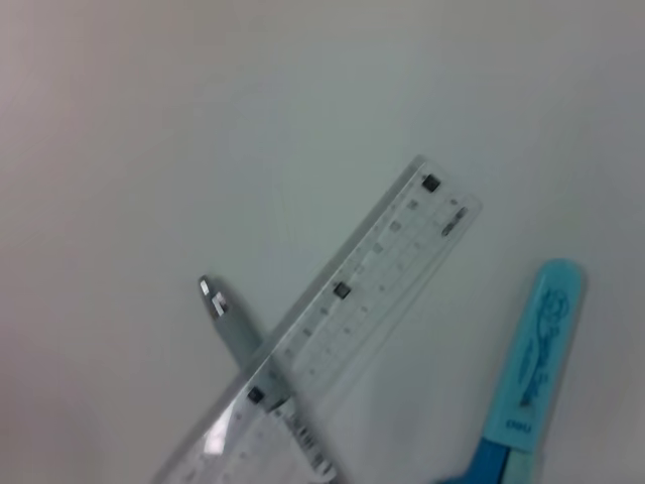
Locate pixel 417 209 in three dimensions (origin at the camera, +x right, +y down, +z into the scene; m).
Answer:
(0.037, -0.013, 0.222)

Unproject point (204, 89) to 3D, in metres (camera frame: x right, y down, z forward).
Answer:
(-0.041, -0.057, 0.228)

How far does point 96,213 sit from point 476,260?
145mm

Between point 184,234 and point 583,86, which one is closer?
point 583,86

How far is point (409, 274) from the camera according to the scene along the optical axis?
0.739ft

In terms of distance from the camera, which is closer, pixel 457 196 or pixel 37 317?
pixel 457 196

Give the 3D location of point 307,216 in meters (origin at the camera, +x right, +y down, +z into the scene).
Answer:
(-0.003, -0.011, 0.228)

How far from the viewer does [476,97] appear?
0.215 meters

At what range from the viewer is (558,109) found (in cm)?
21.3

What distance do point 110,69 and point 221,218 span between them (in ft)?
0.227

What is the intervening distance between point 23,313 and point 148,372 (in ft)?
0.185

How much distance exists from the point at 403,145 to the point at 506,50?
47 mm

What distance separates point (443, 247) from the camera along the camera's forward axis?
223 millimetres

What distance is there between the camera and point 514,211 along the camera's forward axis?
21.8 cm

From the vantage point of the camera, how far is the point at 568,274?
0.216m

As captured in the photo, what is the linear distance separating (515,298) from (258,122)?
11.3 centimetres

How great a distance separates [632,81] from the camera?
0.684 feet

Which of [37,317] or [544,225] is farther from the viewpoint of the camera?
[37,317]

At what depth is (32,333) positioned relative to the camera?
0.816 ft

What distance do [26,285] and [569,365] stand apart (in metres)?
0.209

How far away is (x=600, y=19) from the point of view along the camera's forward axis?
8.17 inches
